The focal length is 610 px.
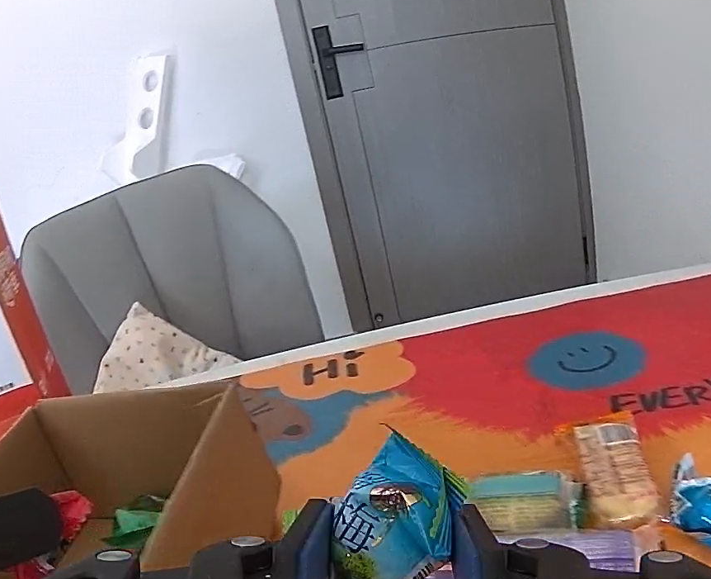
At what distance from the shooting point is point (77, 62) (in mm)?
1754

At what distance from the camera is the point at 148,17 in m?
1.726

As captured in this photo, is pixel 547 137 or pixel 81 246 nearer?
pixel 81 246

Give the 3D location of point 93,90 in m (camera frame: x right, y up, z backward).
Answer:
(-0.839, 0.656, -1.789)

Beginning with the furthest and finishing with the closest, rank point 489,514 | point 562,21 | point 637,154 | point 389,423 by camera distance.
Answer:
point 562,21 → point 637,154 → point 389,423 → point 489,514

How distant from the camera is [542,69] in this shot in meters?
1.823

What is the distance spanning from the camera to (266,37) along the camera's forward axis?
69.84 inches

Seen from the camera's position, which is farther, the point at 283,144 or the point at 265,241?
the point at 283,144

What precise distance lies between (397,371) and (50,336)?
0.584 meters

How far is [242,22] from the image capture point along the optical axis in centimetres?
175.4

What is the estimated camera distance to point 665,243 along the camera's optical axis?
4.762 feet

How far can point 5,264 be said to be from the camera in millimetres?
491

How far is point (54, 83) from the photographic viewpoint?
176.9 centimetres

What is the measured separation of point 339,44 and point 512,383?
62.24 inches

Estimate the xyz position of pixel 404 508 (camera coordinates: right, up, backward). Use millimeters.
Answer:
(10, -47, -128)

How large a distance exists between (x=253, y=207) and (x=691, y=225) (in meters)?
0.994

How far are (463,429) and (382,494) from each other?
29.2 centimetres

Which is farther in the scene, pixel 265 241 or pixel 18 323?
pixel 265 241

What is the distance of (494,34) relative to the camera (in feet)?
5.863

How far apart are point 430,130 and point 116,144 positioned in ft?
3.263

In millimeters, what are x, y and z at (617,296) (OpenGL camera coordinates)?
(247, -2, -549)

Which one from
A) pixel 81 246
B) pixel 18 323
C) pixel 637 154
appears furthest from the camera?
pixel 637 154

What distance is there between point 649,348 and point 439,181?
1.549 m
